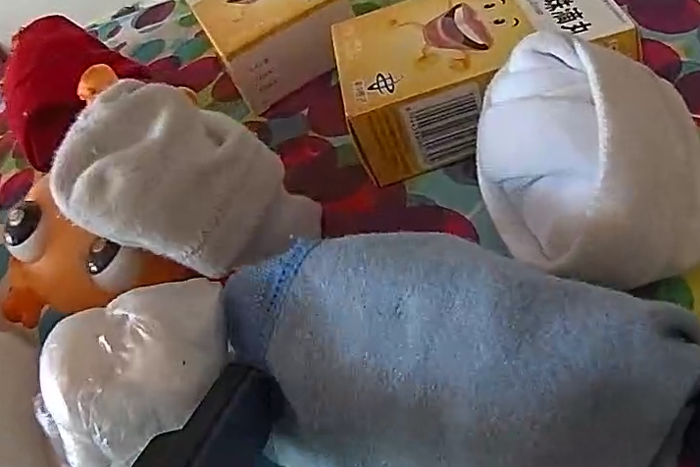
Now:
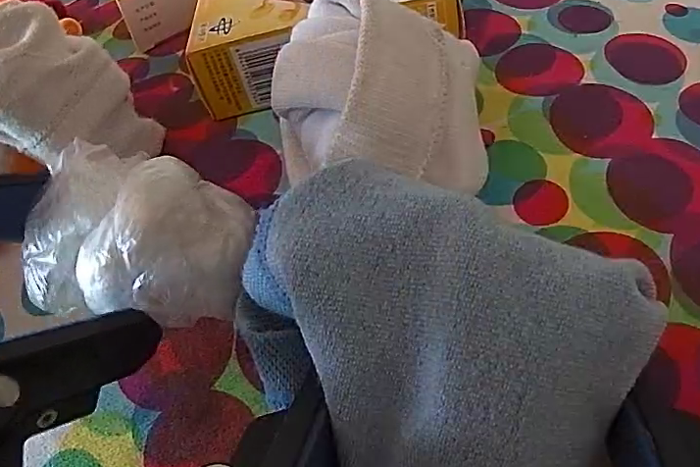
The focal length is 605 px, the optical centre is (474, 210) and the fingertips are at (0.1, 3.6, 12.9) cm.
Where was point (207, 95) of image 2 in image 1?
[370, 160]
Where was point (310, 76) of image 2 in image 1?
[538, 138]
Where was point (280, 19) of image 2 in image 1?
[453, 70]
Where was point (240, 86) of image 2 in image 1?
[409, 147]
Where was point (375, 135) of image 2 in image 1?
[637, 197]
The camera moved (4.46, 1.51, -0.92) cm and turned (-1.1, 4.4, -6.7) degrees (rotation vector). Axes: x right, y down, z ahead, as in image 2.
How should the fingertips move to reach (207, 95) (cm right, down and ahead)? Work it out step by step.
Same point in image 1: (370, 160)
Lens distortion: too large to triangulate
Depth ≈ 17.7 cm
Right of the camera ≈ -8.5 cm
Down from the camera ≈ -3.7 cm
Offset = (right, down, depth) - fingertips = (-8.5, -3.7, 17.7) - (0.1, 3.6, 12.9) = (-8.6, -7.3, 4.8) cm
Would the fingertips close on that exact spot? no
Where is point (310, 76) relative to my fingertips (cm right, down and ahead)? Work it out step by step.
Same point in image 1: (538, 138)
Lens distortion: small
Without the rotation = (538, 138) rotated by (1.1, -4.4, 6.7) degrees = (500, 132)
Shift in x = 500 - 310 = 190 px
Pixels from centre = 500 - 474 = 26 px
Depth = (focal length × move right - pixels from centre × move ahead) / shift = (605 × 4.46 - 26 × (-0.92)) / 190 = (2698.3 - (-23.92)) / 190 = 2722.22 / 190 = 14.3 cm
Right of the camera ≈ -4.0 cm
Down from the camera ≈ -3.3 cm
Offset = (right, down, depth) - fingertips = (-4.0, -3.3, 14.3) - (0.1, 3.6, 12.9) = (-4.1, -6.9, 1.4) cm
Would the fingertips close on that exact spot? no
